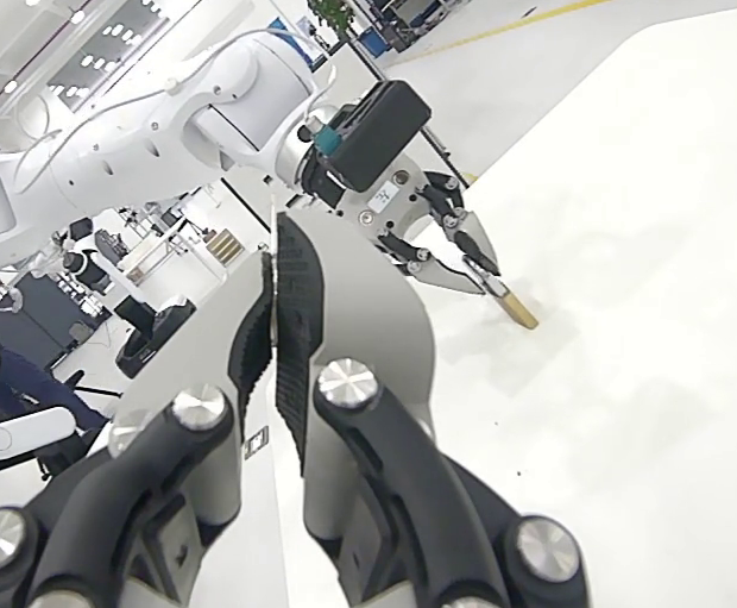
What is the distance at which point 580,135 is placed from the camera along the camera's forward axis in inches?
22.77

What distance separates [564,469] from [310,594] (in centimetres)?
18.0

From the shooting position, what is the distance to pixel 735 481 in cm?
26.1

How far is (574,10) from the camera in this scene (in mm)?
3667

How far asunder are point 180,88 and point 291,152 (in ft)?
0.350

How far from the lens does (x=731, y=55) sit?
493 millimetres

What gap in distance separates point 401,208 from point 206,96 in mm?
173

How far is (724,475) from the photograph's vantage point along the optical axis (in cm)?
26.6

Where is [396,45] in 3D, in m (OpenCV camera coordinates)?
(0.373, -2.772, 6.069)

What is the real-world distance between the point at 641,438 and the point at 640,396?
0.026 metres

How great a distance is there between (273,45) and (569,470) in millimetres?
349

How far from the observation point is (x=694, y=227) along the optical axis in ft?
1.263

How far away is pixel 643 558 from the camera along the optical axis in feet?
0.865

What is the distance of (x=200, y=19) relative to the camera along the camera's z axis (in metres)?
5.468

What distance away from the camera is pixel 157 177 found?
0.477 m

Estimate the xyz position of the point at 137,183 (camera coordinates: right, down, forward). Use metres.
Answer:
(-0.200, -0.108, 0.480)

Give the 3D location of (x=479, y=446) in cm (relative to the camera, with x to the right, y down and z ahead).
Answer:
(7.0, 8.7, 37.9)

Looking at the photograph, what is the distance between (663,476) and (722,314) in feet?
0.316

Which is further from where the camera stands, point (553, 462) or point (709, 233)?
point (709, 233)
